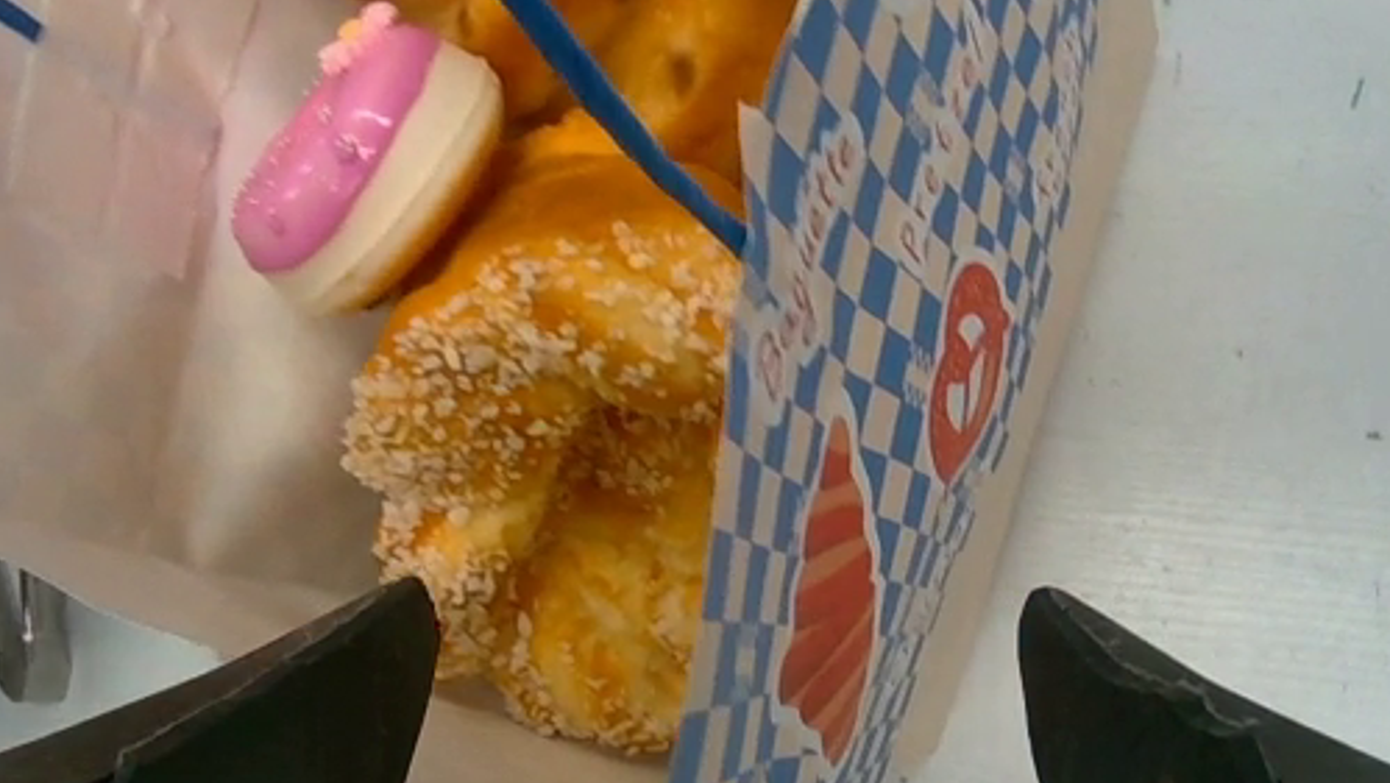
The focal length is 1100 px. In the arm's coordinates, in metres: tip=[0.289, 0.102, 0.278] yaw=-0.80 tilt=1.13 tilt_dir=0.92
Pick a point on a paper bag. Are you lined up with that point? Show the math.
Paper bag: at (121, 416)
Where the gripper would land, going straight down: (754, 621)
Gap right in the picture: about -0.149 m
Gap up in the picture: about 0.049 m
Picture right, in the arm's axes = (cos(yaw), sin(yaw)) = (cos(-0.80), sin(-0.80)) = (0.697, -0.717)
Picture up, in the arm's axes = (-sin(yaw), cos(yaw)) = (0.717, 0.697)
Move = gap right * picture right + gap up * picture up = -0.149 * (0.697, -0.717) + 0.049 * (0.717, 0.697) = (-0.069, 0.141) m
New position = tip + move = (0.289, 0.102) + (-0.069, 0.141) = (0.220, 0.243) m
Distance to move = sqrt((-0.069)^2 + 0.141^2) = 0.157 m
Lined up (within 0.02 m)? 0.157 >= 0.02, so no
